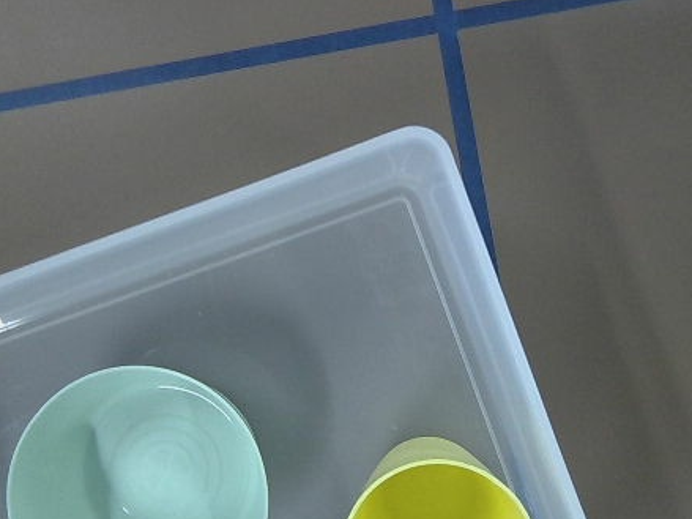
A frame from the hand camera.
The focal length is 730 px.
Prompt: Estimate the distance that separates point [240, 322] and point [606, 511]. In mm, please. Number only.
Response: 207

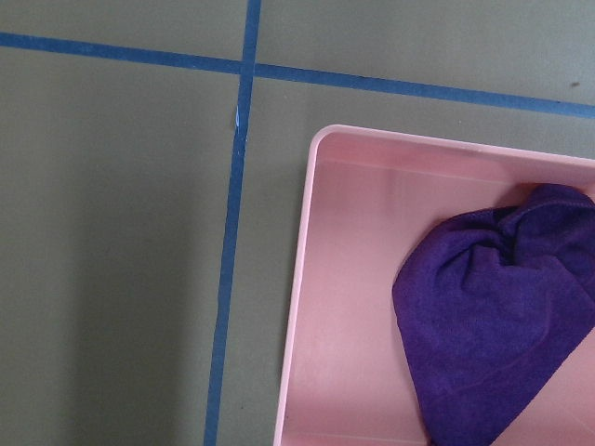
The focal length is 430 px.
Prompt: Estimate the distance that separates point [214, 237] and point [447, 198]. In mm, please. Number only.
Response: 188

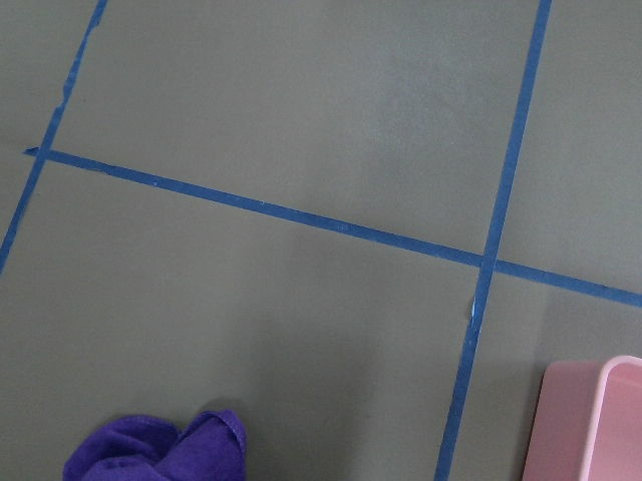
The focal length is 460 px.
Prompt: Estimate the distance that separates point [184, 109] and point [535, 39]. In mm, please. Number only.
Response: 315

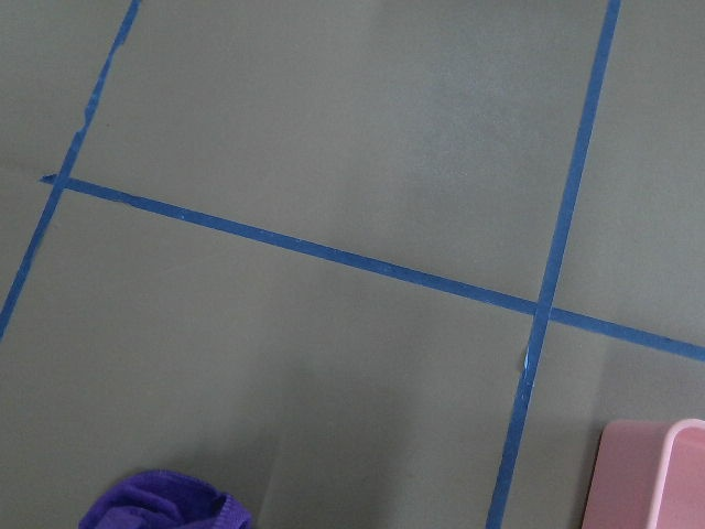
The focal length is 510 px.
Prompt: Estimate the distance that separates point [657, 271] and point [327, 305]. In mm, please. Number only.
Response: 246

